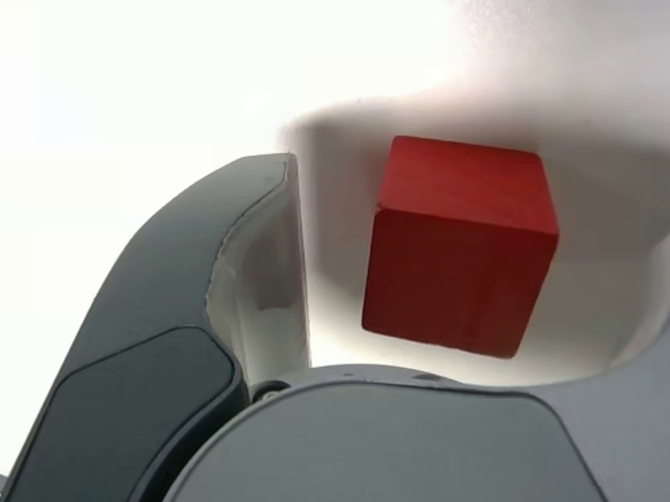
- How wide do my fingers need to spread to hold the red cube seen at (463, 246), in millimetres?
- 38 mm
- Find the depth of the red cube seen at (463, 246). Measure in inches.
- 4.5 in
